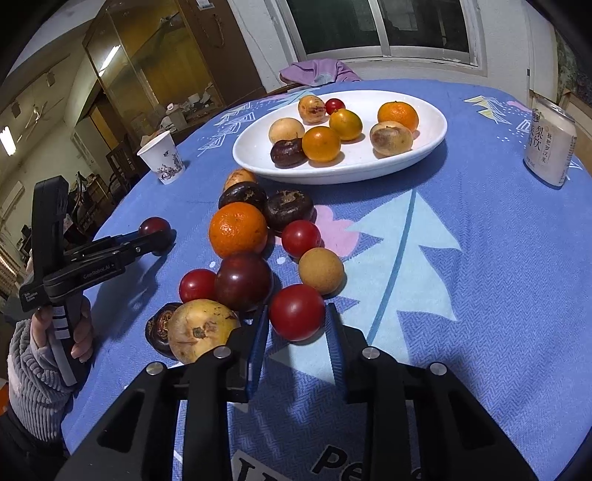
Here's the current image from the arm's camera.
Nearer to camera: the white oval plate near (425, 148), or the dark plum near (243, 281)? the dark plum
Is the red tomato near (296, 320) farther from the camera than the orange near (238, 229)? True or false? false
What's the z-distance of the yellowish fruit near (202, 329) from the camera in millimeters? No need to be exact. 110mm
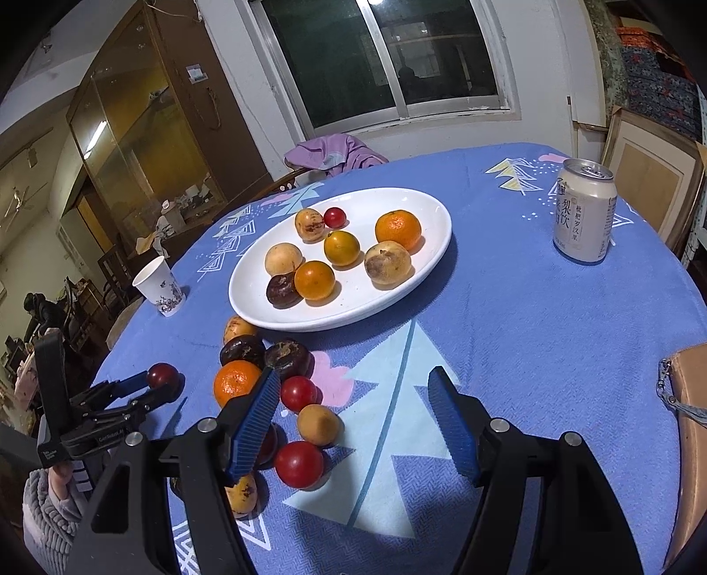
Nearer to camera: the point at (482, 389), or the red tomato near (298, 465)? the red tomato near (298, 465)
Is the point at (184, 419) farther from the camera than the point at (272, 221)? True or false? false
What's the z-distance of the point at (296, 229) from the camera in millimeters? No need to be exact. 356mm
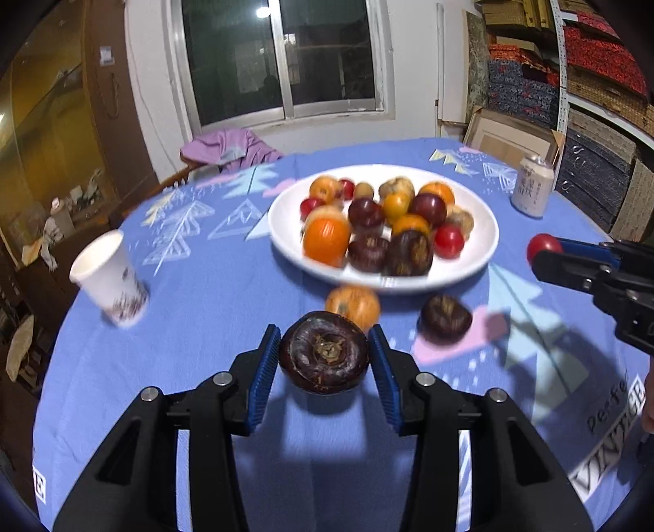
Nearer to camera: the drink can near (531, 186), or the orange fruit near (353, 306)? the orange fruit
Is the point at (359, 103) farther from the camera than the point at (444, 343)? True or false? true
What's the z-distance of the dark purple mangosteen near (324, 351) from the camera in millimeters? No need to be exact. 109mm
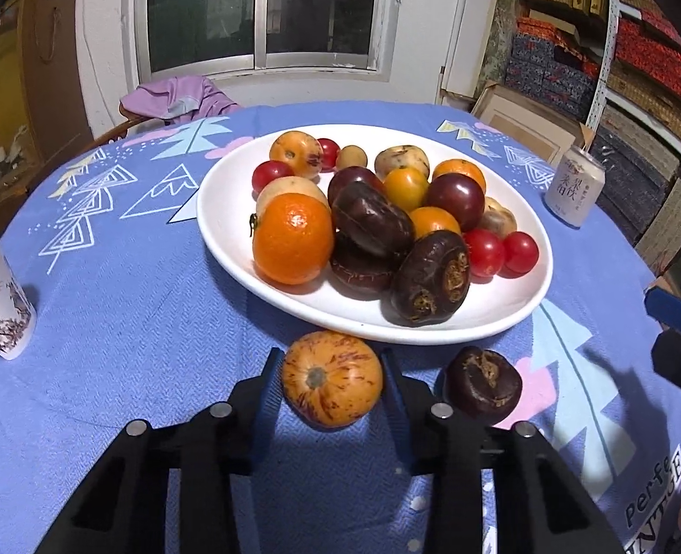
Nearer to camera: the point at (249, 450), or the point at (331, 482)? the point at (249, 450)
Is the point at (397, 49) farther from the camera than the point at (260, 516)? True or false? true
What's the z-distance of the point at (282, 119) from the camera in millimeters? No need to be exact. 359mm
